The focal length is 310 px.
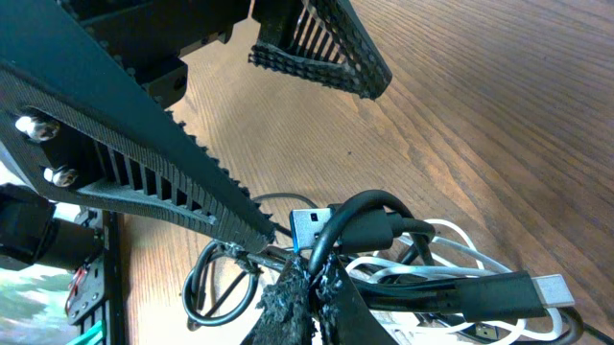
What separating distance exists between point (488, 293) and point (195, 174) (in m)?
0.110

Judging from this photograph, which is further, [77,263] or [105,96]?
[77,263]

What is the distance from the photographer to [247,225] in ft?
0.264

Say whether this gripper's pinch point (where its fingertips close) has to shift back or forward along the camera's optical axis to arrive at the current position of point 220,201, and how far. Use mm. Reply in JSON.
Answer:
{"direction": "back", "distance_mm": 18}

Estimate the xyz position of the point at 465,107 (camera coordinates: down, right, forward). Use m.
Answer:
(-0.059, 0.152, 0.290)

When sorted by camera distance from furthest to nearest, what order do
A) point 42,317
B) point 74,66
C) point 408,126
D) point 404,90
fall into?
point 42,317 > point 404,90 > point 408,126 > point 74,66

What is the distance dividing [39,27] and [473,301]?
0.480ft

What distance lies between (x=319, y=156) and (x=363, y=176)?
6.1 centimetres

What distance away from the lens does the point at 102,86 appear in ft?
0.219

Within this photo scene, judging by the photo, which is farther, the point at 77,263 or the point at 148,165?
the point at 77,263

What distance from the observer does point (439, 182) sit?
0.270 m

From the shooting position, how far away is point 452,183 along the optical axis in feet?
0.868

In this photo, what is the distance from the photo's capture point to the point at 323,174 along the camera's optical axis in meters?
0.338

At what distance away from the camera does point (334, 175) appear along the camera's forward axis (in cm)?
33.0

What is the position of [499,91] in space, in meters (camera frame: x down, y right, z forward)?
(-0.072, 0.178, 0.281)

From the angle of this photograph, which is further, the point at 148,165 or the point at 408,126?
the point at 408,126

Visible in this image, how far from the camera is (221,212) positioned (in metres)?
0.080

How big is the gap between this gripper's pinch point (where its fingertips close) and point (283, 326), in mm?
33

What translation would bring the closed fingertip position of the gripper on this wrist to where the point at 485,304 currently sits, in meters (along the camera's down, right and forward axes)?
(0.013, 0.066, 0.016)

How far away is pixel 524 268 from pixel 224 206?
0.744 feet

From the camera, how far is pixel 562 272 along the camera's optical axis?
202 mm

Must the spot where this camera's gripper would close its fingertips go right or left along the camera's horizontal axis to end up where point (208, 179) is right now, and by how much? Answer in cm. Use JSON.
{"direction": "left", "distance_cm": 2.3}

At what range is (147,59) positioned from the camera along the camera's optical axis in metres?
0.124

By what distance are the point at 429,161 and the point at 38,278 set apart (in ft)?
1.708

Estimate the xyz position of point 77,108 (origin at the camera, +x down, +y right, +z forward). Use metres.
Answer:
(-0.013, -0.047, 0.064)

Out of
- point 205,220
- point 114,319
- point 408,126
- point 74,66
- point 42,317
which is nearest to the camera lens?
point 74,66

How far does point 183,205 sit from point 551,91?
0.304 metres
